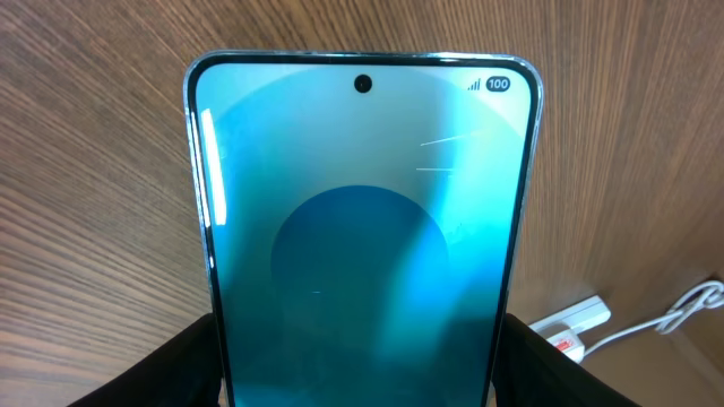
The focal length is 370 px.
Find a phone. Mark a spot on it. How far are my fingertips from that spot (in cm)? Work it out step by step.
Where the fingertips would meet: pixel (359, 334), depth ~ 9.5 cm
Phone: pixel (363, 148), depth ~ 7.5 cm
Ahead = object depth - fingertip depth = 7.5 - 9.5 = -2.0 cm
Right of the fingertips ~ 0.1 cm
Down from the fingertips ~ -4.5 cm
Straight-line distance = sqrt(ahead**2 + right**2 + down**2) = sqrt((-2.0)**2 + 0.1**2 + (-4.5)**2) = 4.9 cm
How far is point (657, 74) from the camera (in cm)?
20.6
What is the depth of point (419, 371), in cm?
9.3
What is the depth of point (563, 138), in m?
0.223
